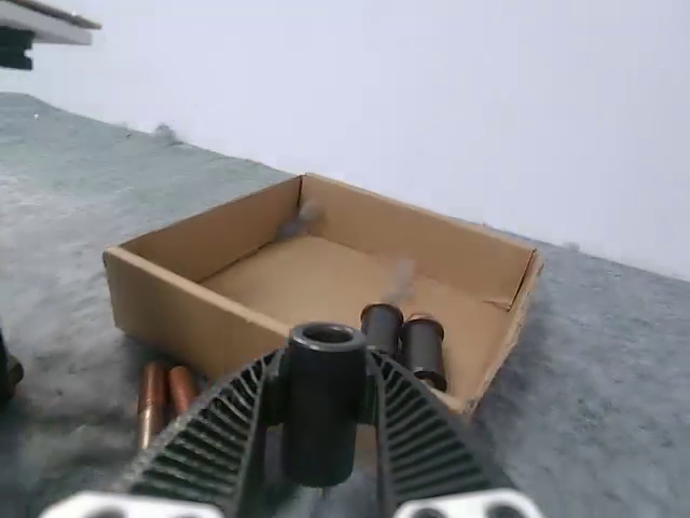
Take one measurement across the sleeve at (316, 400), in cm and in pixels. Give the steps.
Real size ≈ 3.8 cm
Opposite edges: (309, 486), (324, 322)
Size in pixels = √((324 − 309)² + (486 − 322)²) = 165 px
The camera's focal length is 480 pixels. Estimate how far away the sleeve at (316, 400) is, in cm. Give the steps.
Distance from the camera = focal length × real size / size in pixels = 480 × 3.8 / 165 = 11.1 cm
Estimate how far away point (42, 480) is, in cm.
15.1
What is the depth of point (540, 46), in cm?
34.9
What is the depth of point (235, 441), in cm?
8.6
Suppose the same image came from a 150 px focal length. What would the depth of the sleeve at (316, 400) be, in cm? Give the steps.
Distance from the camera = focal length × real size / size in pixels = 150 × 3.8 / 165 = 3.5 cm
